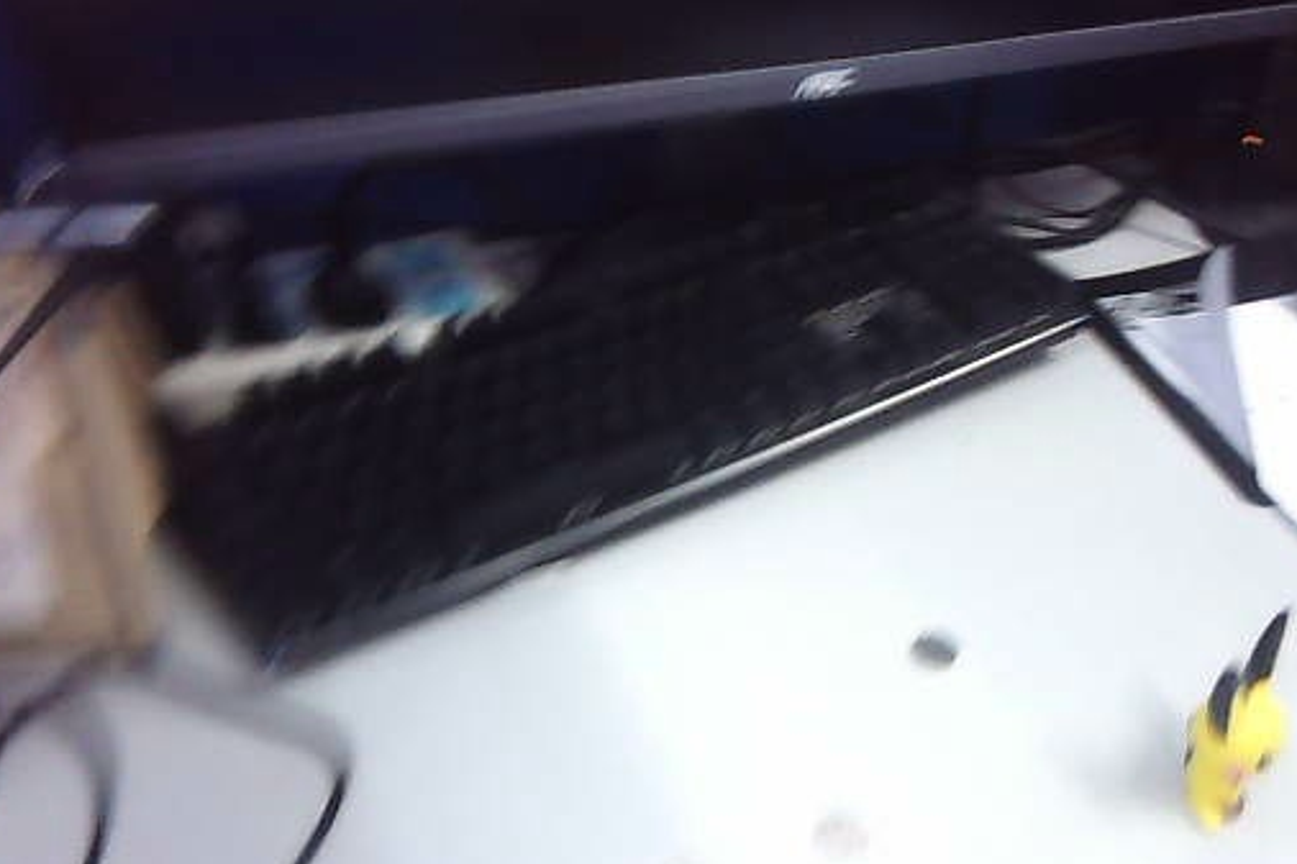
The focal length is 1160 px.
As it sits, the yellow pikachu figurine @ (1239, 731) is 51 millimetres tall.
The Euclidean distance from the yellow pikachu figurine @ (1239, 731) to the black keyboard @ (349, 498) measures 333 millimetres.
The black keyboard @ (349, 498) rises 50 millimetres from the table.
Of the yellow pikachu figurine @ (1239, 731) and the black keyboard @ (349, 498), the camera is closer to the yellow pikachu figurine.
